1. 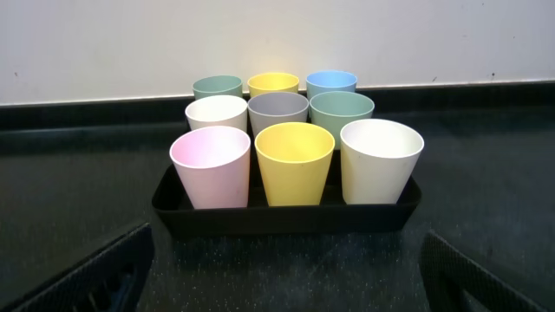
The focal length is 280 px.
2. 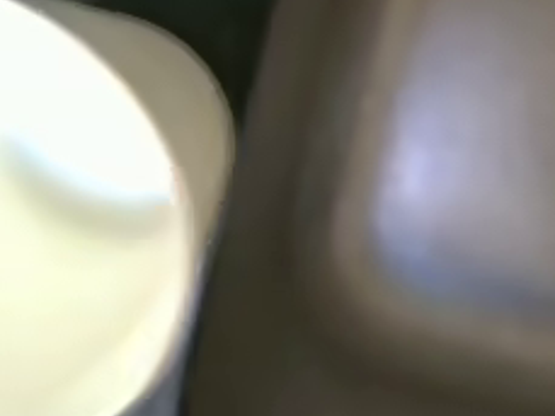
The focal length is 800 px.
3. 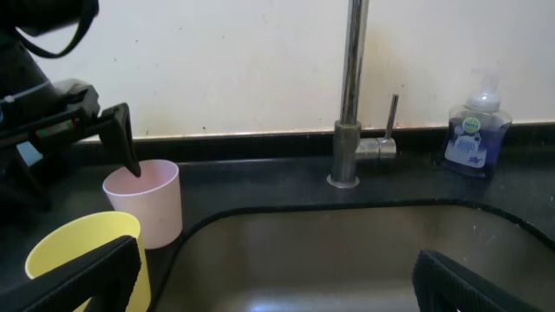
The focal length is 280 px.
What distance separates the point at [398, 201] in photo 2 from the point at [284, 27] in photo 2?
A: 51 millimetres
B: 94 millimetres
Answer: A
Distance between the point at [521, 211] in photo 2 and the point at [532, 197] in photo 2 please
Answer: 5 millimetres
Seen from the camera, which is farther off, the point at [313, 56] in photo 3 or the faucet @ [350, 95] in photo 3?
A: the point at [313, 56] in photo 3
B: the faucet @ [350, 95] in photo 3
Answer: A
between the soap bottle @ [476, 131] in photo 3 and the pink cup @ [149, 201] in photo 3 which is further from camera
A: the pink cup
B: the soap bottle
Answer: B
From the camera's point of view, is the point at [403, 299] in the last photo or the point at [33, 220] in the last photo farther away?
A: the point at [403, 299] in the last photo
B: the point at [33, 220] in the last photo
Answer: B
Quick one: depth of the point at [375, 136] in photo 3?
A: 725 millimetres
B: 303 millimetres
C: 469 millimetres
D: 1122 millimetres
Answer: C
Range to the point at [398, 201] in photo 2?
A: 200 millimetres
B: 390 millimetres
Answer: A
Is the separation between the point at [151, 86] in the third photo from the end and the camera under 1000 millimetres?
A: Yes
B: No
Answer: A
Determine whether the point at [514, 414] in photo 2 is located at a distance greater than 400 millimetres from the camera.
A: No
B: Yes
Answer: A
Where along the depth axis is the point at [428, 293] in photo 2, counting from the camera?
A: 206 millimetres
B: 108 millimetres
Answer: A
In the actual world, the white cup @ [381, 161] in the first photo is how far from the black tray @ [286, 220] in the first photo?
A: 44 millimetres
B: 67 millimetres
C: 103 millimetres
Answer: C
